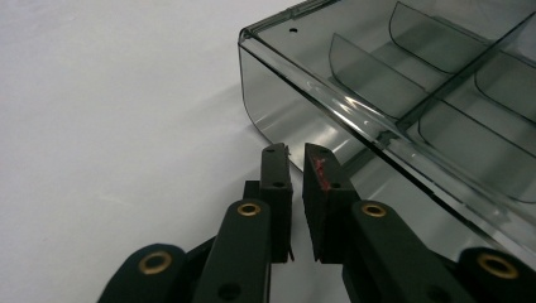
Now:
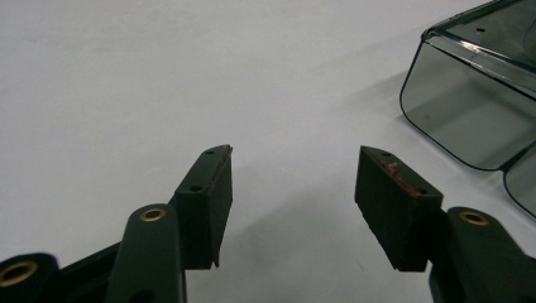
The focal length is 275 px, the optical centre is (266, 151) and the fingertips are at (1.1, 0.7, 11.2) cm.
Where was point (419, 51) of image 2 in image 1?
[240, 56]
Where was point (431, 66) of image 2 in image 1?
[260, 73]
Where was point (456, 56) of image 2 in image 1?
[270, 65]
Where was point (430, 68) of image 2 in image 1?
[259, 76]
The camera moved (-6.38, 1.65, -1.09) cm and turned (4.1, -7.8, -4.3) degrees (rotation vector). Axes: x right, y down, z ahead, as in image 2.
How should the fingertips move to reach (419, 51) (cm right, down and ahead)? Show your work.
Match in image 1: (240, 56)
Lens distortion: small
Corrected for the turn = (240, 56) rotated by (-4.1, 7.8, 4.3) degrees = (284, 77)
Shift in x = 284 - 419 = -135 px
Pixels from centre = 284 - 266 = 18 px
Depth = (focal length × move right - pixels from centre × move ahead) / shift = (275 × (-6.38) - 18 × (-1.09)) / (-135) = (-1754.5 - (-19.62)) / (-135) = -1734.88 / (-135) = 12.9 cm
Right of the camera = (x - centre x) × depth / focal length = (419 - 266) × 12.9 / 275 = 7.2 cm
Down from the camera = (y - centre y) × depth / focal length = (51 - 151) × 12.9 / 275 = -4.7 cm
From the fingertips = (right, down, depth) - fingertips = (7.2, -4.7, 12.9) - (1.1, 0.7, 11.2) = (6.1, -5.4, 1.7) cm
Would closing now pinch that exact spot? no
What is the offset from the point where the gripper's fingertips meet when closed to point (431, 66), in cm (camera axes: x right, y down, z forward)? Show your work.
Match in image 1: (260, 73)
Lens distortion: small
Corrected for the turn = (260, 73) rotated by (-4.1, 7.8, 4.3) degrees = (302, 95)
Shift in x = 302 - 431 = -129 px
Pixels from centre = 302 - 266 = 36 px
Depth = (focal length × move right - pixels from centre × move ahead) / shift = (275 × (-6.38) - 36 × (-1.09)) / (-129) = (-1754.5 - (-39.24)) / (-129) = -1715.26 / (-129) = 13.3 cm
Right of the camera = (x - centre x) × depth / focal length = (431 - 266) × 13.3 / 275 = 8.0 cm
Down from the camera = (y - centre y) × depth / focal length = (66 - 151) × 13.3 / 275 = -4.1 cm
From the fingertips = (right, down, depth) - fingertips = (8.0, -4.1, 13.3) - (1.1, 0.7, 11.2) = (6.9, -4.8, 2.1) cm
Would closing now pinch that exact spot? no
